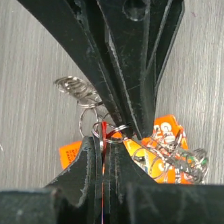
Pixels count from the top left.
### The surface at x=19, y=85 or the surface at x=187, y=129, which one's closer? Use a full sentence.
Of the surface at x=187, y=129 and the surface at x=19, y=85, the lower depth value goes to the surface at x=187, y=129.

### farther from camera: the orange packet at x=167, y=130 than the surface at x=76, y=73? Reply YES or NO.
NO

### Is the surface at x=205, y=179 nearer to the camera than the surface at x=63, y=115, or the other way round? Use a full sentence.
When the surface at x=63, y=115 and the surface at x=205, y=179 are compared by distance to the camera, the closer is the surface at x=205, y=179.

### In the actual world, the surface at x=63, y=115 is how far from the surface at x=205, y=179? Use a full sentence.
distance from the surface at x=63, y=115 to the surface at x=205, y=179 is roughly 23.1 centimeters

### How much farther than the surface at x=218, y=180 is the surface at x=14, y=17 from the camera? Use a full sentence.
Subtracting the depth of the surface at x=218, y=180 from that of the surface at x=14, y=17 gives 10.0 centimeters.

